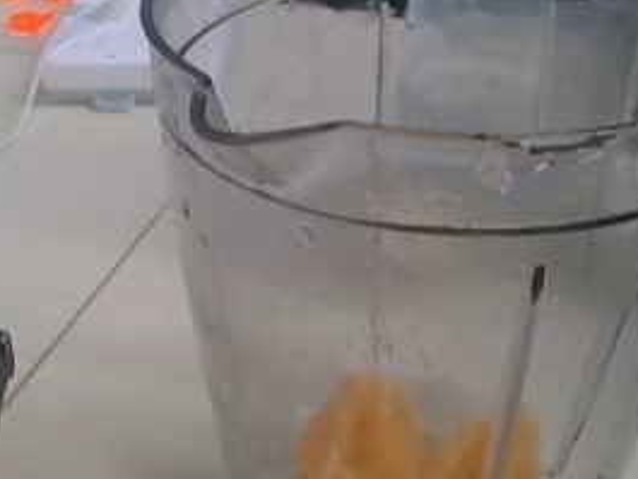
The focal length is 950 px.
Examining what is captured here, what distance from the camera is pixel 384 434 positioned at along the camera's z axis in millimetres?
201

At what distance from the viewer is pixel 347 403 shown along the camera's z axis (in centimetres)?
19.6

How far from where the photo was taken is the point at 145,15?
0.184m

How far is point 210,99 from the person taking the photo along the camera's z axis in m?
0.154

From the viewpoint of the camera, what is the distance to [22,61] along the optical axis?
58.2cm

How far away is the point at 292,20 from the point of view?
23.6cm

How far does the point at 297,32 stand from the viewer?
0.239 meters

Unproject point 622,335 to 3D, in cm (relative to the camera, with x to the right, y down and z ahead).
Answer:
(5.7, 1.8, 18.3)

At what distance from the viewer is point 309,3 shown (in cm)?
23.8

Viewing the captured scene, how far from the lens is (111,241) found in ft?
1.392
